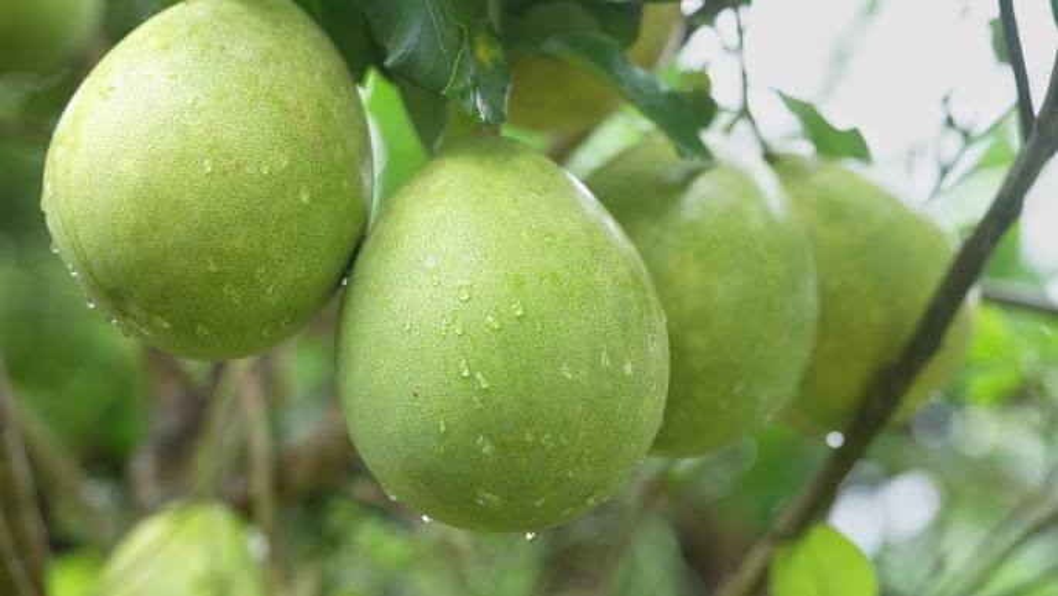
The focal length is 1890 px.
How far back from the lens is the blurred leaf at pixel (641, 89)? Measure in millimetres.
Close to 894 millimetres.
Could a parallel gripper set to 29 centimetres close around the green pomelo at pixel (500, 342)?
Yes.
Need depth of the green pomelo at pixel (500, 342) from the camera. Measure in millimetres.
The depth is 758 millimetres.
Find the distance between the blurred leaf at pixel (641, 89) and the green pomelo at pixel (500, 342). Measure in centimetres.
roughly 19.0 centimetres
